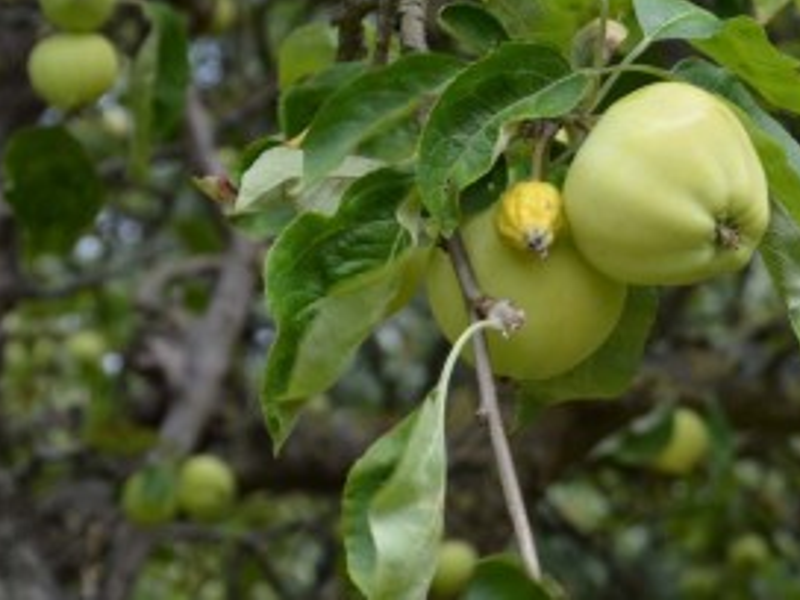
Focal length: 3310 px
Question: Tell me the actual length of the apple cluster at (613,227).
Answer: Somewhere around 4 in.

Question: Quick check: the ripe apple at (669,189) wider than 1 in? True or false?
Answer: True

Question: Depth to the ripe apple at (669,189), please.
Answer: About 38 in from the camera.

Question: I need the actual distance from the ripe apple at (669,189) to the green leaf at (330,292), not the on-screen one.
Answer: Roughly 4 in in a straight line.

